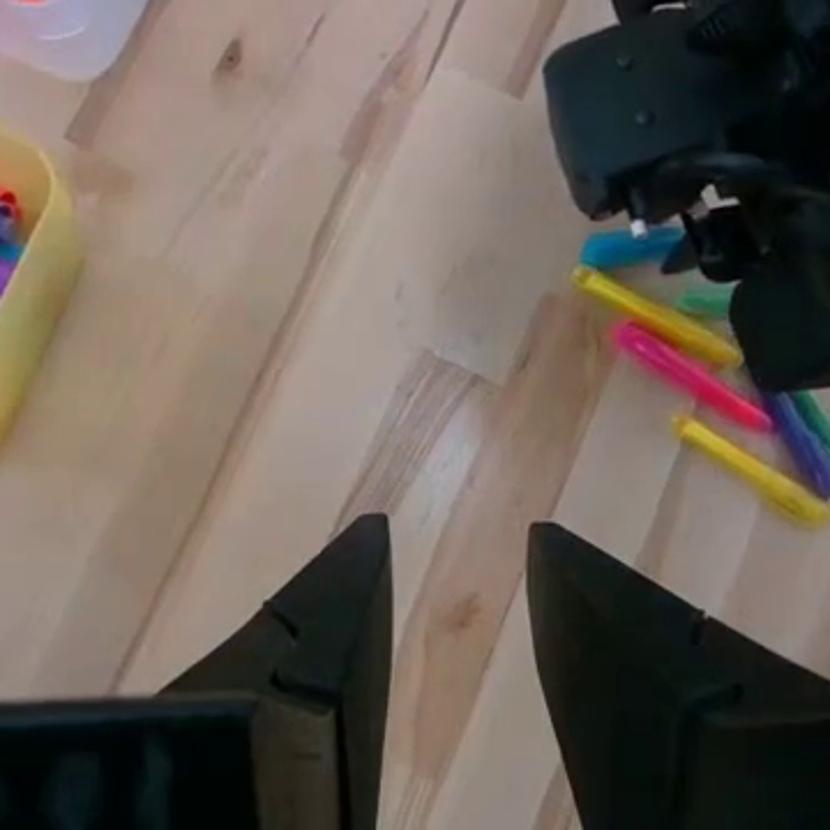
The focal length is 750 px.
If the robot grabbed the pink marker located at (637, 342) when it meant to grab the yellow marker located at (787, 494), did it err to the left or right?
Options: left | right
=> left
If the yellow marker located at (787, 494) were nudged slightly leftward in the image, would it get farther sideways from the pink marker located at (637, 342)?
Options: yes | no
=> no
